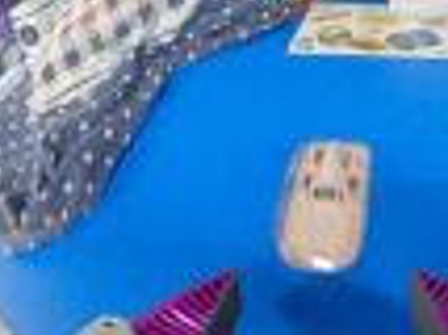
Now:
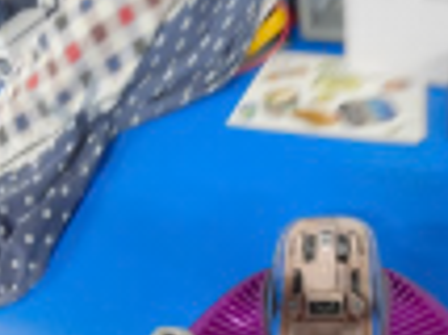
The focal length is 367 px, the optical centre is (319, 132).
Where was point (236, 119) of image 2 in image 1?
[295, 49]
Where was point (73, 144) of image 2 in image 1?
[131, 74]
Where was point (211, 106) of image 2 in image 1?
[267, 42]
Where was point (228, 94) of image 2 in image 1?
[281, 32]
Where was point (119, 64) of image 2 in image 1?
[181, 0]
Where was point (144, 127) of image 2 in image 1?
[201, 62]
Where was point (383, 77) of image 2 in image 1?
[420, 16]
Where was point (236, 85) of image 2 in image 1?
[288, 26]
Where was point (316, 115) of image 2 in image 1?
[369, 43]
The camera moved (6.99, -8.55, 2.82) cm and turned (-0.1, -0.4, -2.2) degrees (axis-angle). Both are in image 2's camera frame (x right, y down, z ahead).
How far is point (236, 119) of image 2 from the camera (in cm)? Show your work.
In image 1: (295, 49)
Lens distortion: small
With the camera's turn undone = (295, 49) rotated by (0.1, 0.4, 2.2) degrees = (301, 48)
Disparity in y = 48 − 119 = -71 px
Pixels from centre = 48 − 132 = -84 px
Depth = (focal length × move down − pixels from centre × move ahead) / disparity = (367 × (-8.55) − (-84) × 2.82) / (-71) = (-3137.85 − (-236.88)) / (-71) = -2900.97 / (-71) = 40.9 cm
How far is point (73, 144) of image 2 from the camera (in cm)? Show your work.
In image 1: (131, 74)
Lens distortion: too large to triangulate
Depth ≈ 34.1 cm
